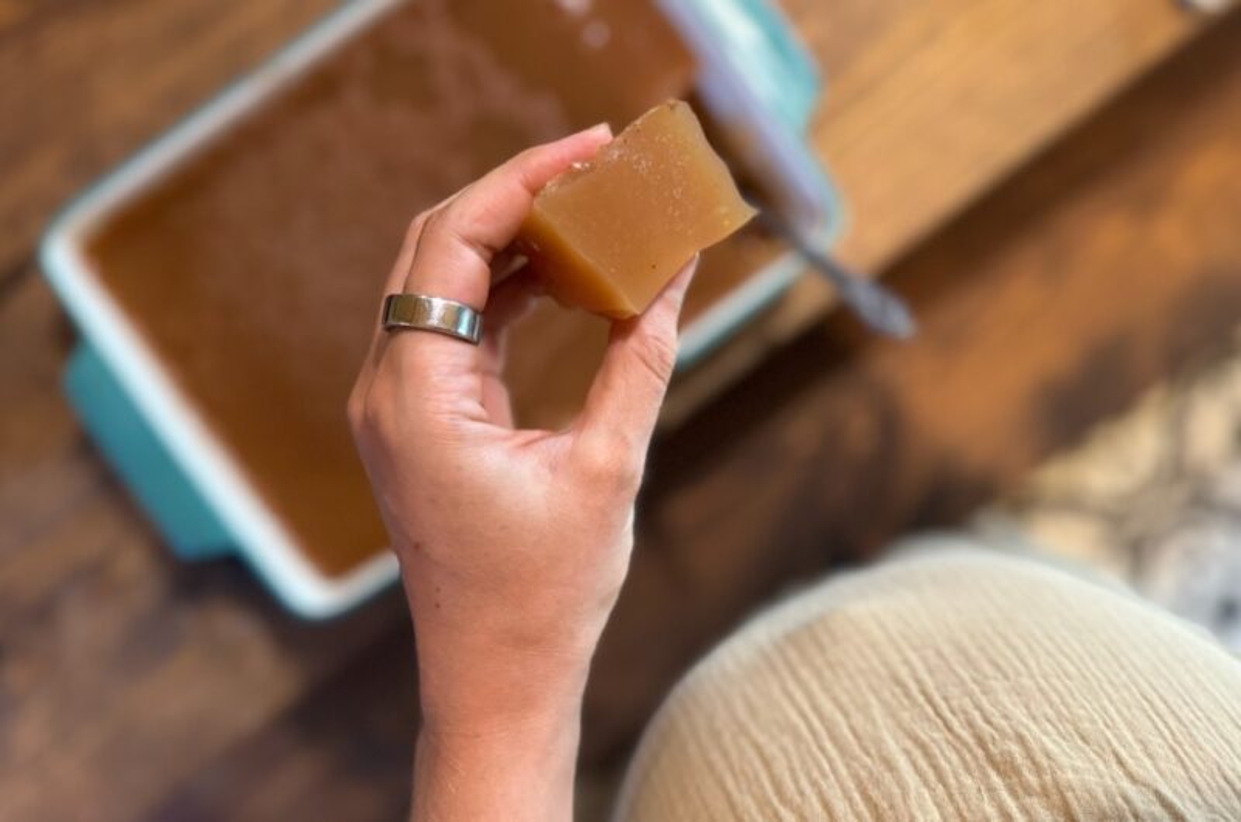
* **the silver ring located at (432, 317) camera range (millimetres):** 344
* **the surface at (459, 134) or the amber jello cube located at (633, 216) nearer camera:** amber jello cube located at (633, 216)
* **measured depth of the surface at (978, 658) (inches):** 15
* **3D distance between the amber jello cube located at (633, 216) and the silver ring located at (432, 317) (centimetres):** 5
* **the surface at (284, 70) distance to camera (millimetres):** 464
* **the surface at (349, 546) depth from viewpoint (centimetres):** 48
